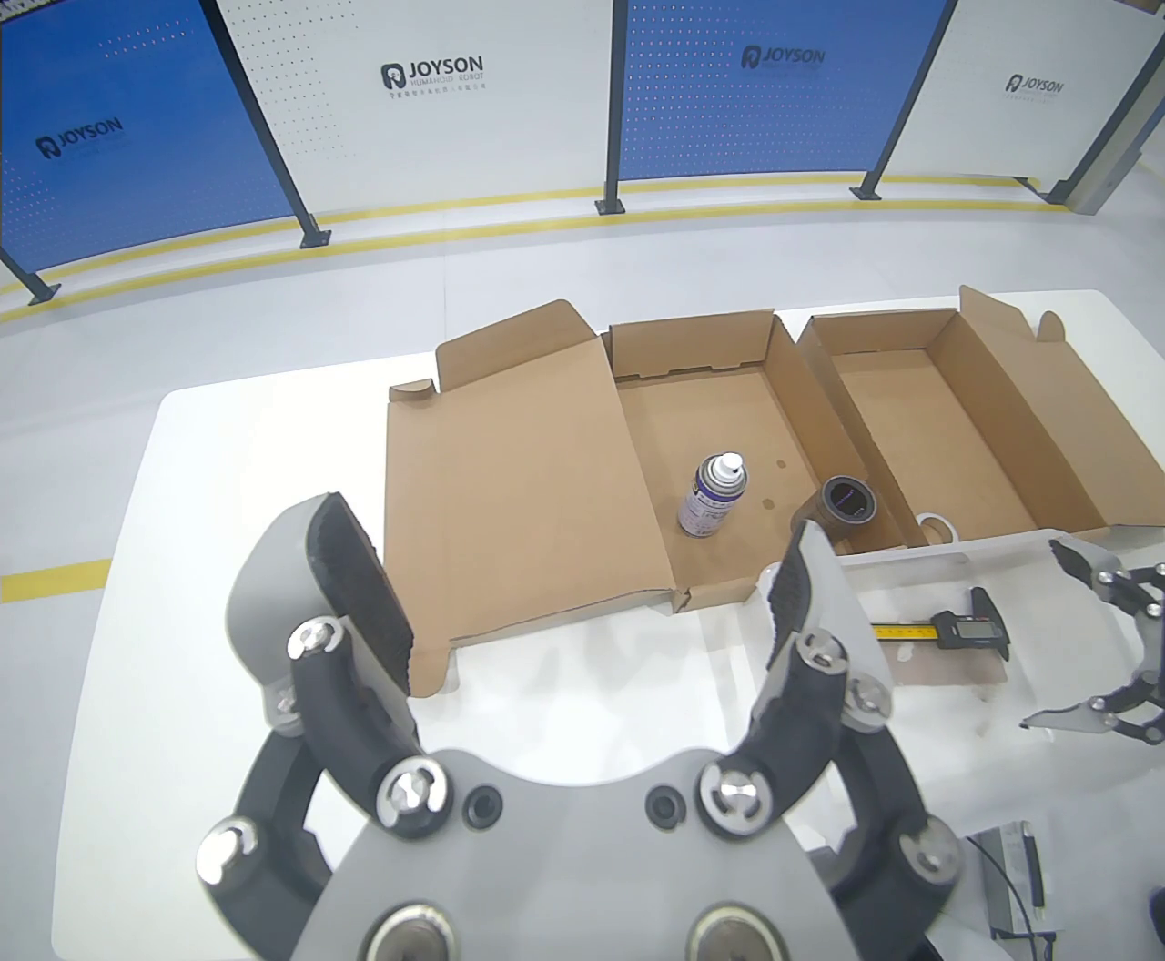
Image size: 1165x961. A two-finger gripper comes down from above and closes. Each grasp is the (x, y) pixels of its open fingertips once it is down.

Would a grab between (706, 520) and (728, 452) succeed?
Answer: Yes

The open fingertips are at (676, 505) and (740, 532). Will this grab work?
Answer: No

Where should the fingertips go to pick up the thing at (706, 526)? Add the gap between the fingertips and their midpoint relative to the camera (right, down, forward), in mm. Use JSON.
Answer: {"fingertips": [[687, 472], [750, 494]], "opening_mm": 57, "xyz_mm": [130, -12, 387]}

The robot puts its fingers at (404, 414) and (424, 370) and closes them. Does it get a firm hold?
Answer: Yes

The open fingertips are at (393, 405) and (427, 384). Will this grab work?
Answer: No

